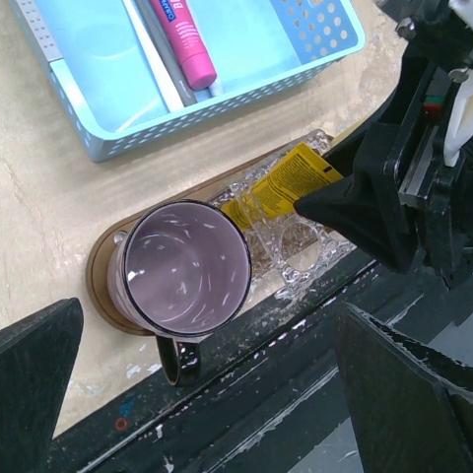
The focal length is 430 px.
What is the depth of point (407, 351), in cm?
9.6
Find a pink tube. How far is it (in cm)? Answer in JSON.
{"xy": [202, 64], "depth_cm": 39.8}
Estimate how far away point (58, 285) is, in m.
0.348
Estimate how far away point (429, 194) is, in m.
0.165
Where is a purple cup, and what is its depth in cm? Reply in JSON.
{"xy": [179, 265], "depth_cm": 35.6}
